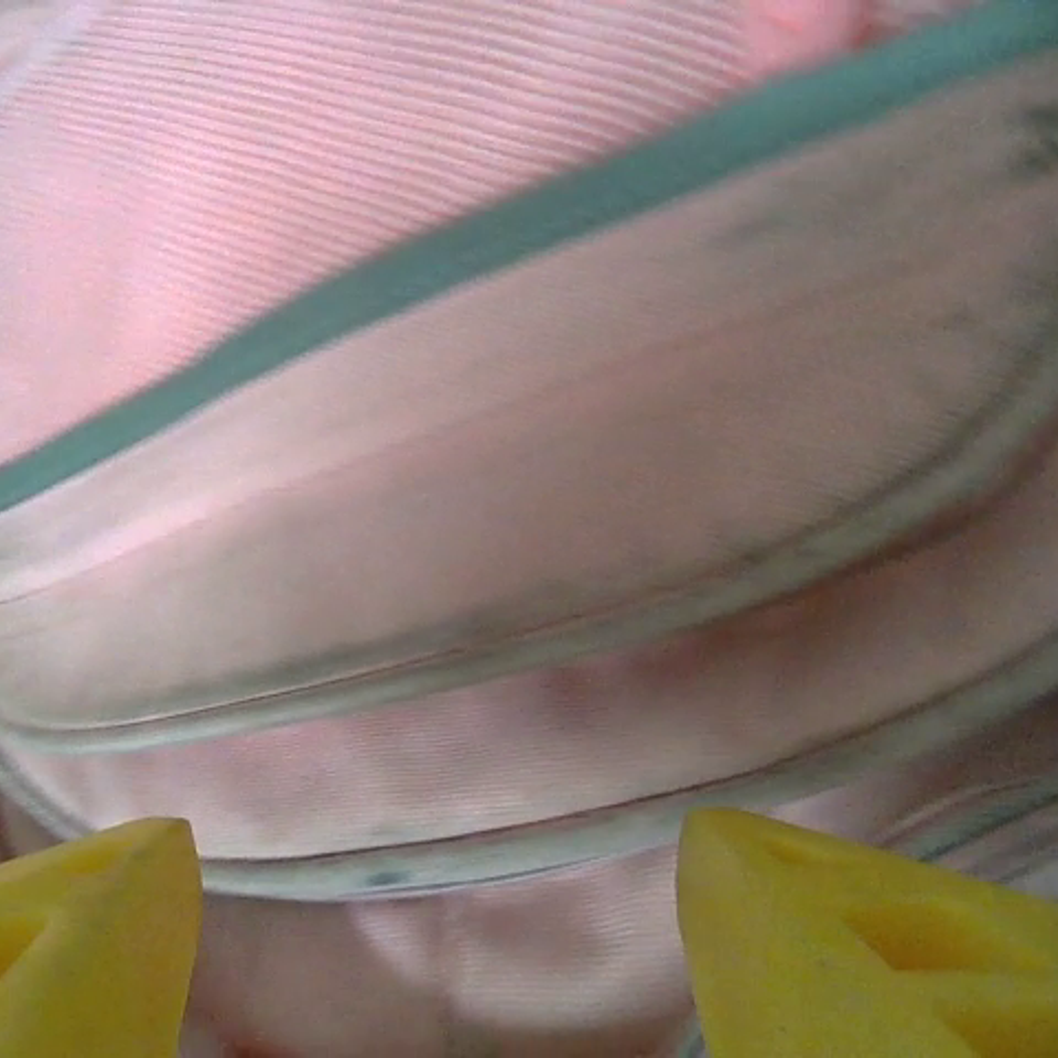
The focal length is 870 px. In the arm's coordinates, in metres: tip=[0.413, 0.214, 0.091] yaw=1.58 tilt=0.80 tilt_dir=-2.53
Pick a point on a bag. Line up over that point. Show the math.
Bag: pixel (455, 441)
Spot straight below the gripper: (545, 820)
Offset right in the picture ≈ -0.010 m
Offset up in the picture ≈ 0.054 m
Picture right, in the arm's axes = (cos(yaw), sin(yaw)) = (cos(1.58), sin(1.58)) = (-0.009, 1.000)
Picture up, in the arm's axes = (-sin(yaw), cos(yaw)) = (-1.000, -0.009)
Move = offset right × picture right + offset up × picture up = -0.010 × (-0.009, 1.000) + 0.054 × (-1.000, -0.009) = (-0.054, -0.010) m
Goal = tip + move = (0.413, 0.214) + (-0.054, -0.010) = (0.359, 0.204) m
Length of the move = √((-0.054)² + (-0.010)²) = 0.055 m
Already lined up (within 0.02 m)? 0.055 ≥ 0.02, so no
